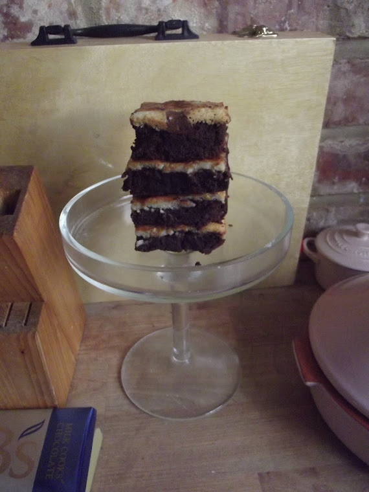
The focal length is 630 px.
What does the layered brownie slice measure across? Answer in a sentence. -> It measures about 7.8 cm.
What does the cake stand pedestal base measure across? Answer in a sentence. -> It measures about 10.5 cm.
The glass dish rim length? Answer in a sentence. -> It measures roughly 16.6 cm.
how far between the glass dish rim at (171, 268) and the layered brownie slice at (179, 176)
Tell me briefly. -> 7.4 cm or so.
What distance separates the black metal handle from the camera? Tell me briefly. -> 50.9 cm, roughly.
